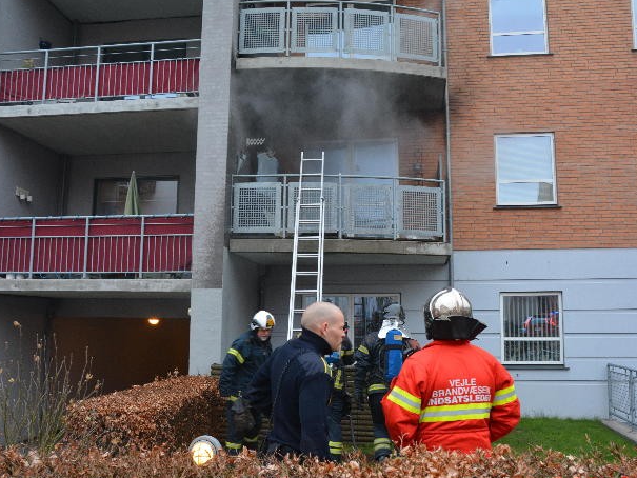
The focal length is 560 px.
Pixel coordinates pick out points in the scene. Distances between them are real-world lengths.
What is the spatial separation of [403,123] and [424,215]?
2.49 m

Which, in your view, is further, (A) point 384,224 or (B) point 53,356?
(B) point 53,356

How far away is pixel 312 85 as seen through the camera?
10.6 m

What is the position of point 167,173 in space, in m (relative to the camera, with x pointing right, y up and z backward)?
(-3.27, 1.43, -12.37)

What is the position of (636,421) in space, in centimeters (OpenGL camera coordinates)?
(527, -303, -904)

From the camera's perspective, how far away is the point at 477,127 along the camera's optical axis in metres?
11.1

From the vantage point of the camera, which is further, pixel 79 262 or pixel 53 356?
pixel 53 356

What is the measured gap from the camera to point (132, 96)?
1075cm

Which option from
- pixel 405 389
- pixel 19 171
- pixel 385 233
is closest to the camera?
pixel 405 389

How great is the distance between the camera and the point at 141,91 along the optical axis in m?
10.7

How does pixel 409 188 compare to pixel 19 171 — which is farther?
pixel 19 171

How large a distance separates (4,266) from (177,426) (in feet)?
19.2

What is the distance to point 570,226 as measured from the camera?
34.7 feet

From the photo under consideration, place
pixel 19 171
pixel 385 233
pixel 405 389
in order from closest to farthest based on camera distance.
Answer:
1. pixel 405 389
2. pixel 385 233
3. pixel 19 171

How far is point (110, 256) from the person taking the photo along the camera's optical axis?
10280mm

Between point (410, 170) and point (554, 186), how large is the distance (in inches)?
111

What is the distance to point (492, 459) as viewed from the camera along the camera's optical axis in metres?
2.76

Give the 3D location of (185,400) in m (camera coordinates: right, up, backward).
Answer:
(-1.66, -2.03, -7.08)

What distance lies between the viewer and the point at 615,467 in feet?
8.63

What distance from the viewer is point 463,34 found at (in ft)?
37.4

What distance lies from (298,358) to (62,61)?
1180 cm

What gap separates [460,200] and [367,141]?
2.27 metres

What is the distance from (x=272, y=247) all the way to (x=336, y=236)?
3.73 feet
